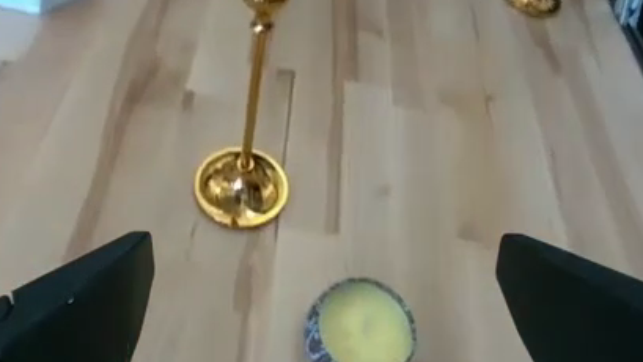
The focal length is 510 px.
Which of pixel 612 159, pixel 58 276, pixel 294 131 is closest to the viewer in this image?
pixel 58 276

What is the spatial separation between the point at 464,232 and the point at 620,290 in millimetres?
313

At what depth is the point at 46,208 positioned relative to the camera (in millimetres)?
322

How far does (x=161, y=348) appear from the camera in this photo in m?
0.29

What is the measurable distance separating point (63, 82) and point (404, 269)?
294 mm

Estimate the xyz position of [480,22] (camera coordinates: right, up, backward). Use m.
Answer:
(0.166, 0.167, -0.544)

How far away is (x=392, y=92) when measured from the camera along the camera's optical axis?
456 millimetres

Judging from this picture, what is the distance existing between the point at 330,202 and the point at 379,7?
24.9 centimetres

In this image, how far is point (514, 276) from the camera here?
105 millimetres

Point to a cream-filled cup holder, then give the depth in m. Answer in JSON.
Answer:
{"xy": [362, 332], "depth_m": 0.294}

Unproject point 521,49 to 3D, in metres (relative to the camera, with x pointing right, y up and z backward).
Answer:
(0.203, 0.135, -0.532)

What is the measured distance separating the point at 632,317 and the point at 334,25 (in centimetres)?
44.9

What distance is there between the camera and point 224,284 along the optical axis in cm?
32.3

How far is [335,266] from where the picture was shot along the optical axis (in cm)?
34.7

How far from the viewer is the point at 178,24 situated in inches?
17.55

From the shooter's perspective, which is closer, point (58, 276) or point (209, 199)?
point (58, 276)

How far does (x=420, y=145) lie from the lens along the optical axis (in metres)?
0.43

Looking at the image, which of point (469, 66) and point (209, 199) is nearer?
point (209, 199)
